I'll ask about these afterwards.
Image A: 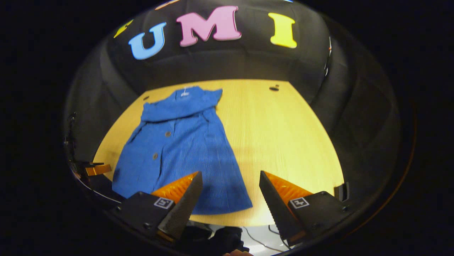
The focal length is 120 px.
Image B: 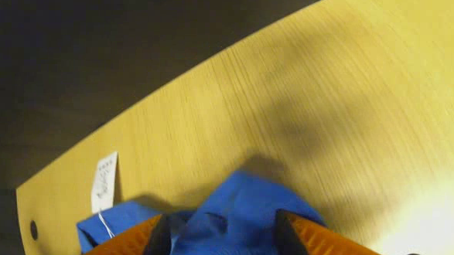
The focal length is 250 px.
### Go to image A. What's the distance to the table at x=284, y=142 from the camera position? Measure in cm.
29.5

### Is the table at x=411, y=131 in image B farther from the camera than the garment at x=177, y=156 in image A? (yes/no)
No

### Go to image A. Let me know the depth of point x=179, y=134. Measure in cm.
31.5

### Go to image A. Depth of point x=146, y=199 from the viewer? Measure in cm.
5.9

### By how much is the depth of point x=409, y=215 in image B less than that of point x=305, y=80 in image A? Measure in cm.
44.0

